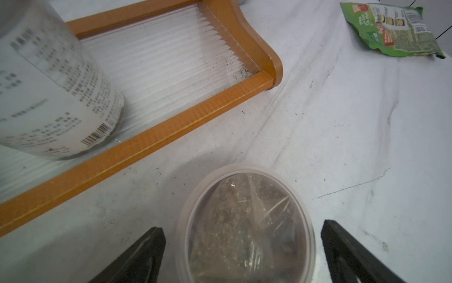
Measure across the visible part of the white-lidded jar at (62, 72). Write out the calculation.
Actual size ≈ 9.1 cm
Edges: (62, 20), (62, 159)
Apparent size = 159 - 20 = 139 px
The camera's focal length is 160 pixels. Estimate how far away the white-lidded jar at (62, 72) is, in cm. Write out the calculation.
Depth = focal length · actual size / apparent size = 160 · 9.1 / 139 = 10.5 cm
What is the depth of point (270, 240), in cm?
8.2
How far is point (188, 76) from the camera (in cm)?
18.4
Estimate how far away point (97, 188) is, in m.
0.136
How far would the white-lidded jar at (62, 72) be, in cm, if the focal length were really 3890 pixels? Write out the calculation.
Depth = focal length · actual size / apparent size = 3890 · 9.1 / 139 = 254.7 cm
